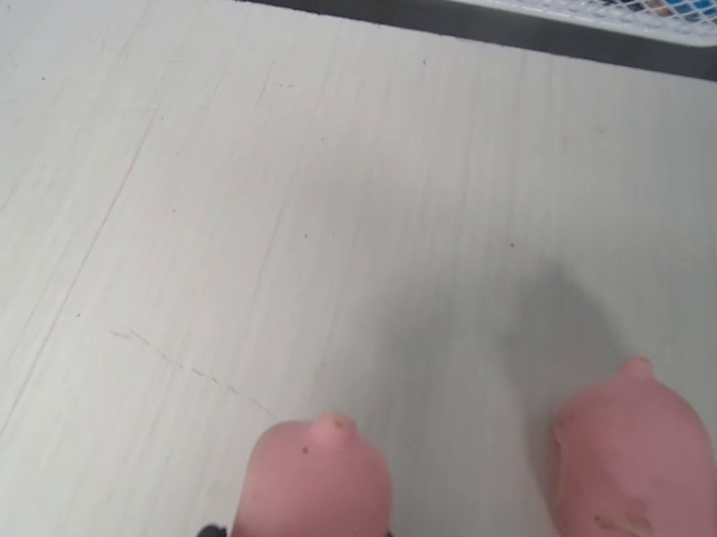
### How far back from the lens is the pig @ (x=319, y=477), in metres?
0.080

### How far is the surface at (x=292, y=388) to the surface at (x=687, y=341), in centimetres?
11.2

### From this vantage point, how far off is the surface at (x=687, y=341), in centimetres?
14.8

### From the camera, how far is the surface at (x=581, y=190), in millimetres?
169

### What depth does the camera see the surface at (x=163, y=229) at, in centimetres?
14.8

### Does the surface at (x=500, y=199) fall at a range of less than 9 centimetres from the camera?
no

